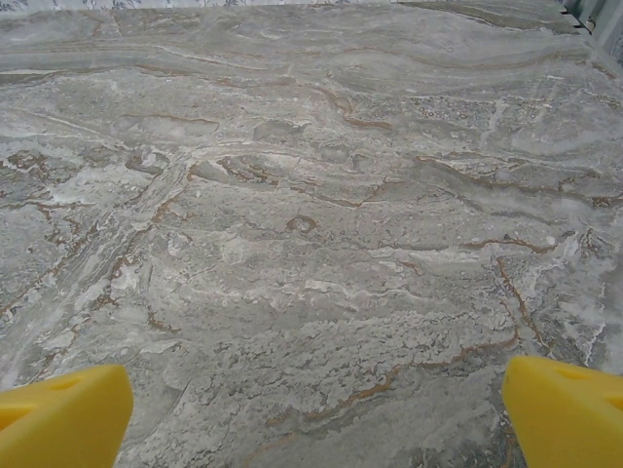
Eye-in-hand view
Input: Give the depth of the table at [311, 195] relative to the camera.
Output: roughly 8.2 inches
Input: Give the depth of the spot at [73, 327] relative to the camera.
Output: roughly 6.4 inches
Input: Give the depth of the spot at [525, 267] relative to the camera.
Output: roughly 7.0 inches
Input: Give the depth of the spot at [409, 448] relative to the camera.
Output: roughly 5.3 inches
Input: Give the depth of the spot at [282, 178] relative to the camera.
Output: roughly 8.5 inches
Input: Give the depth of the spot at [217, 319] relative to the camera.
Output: roughly 6.5 inches
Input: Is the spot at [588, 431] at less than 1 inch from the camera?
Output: no
